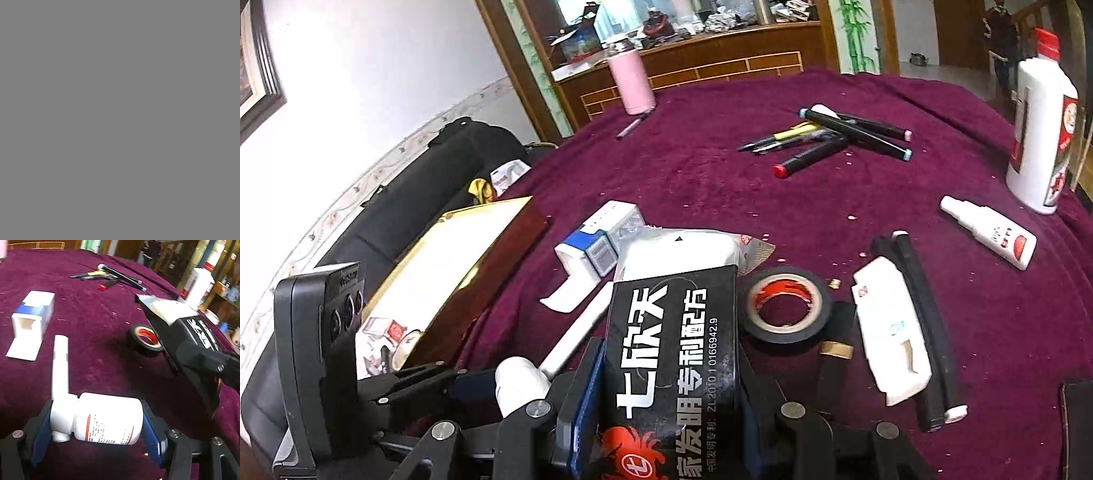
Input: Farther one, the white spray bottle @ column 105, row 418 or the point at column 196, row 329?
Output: the point at column 196, row 329
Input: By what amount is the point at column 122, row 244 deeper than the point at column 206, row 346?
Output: ~365.4 centimetres
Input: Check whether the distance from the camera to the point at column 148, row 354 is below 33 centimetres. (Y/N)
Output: Y
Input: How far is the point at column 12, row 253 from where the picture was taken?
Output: ~38.7 centimetres
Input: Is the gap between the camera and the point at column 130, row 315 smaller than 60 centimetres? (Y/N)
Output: Y
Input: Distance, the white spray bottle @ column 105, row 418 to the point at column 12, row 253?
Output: ~68.1 centimetres
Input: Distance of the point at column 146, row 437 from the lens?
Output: ~8.9 centimetres
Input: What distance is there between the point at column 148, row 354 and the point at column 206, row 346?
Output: ~11.6 centimetres
